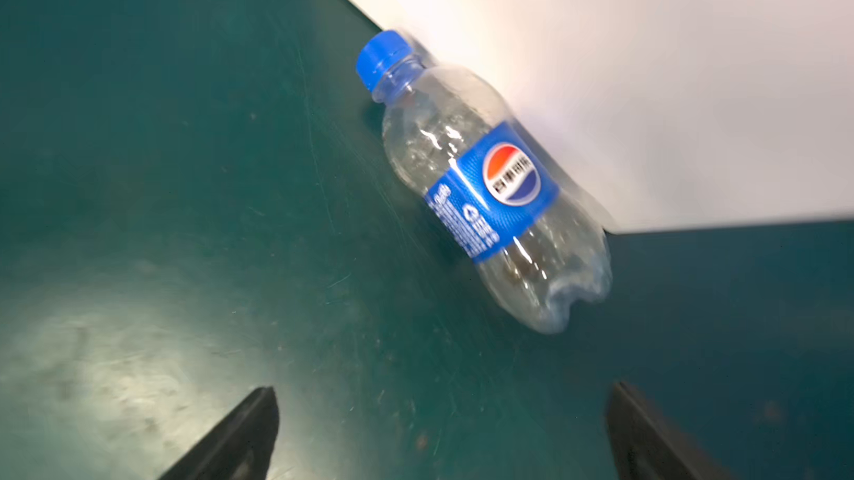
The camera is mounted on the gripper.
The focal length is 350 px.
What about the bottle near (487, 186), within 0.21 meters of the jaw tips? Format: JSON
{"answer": true}

